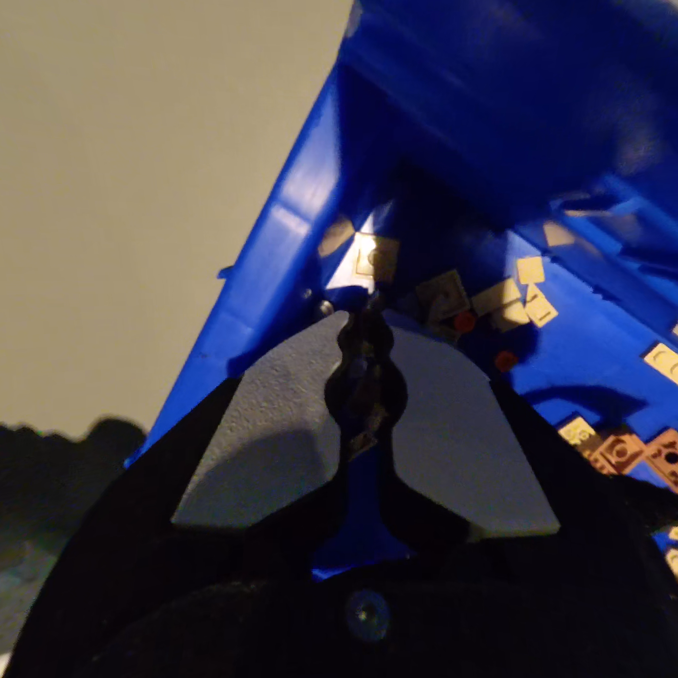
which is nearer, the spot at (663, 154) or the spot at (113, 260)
the spot at (663, 154)
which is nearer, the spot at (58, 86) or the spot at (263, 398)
the spot at (263, 398)
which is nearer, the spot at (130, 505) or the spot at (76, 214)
the spot at (130, 505)
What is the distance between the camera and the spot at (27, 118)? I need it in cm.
approx. 15.6 cm
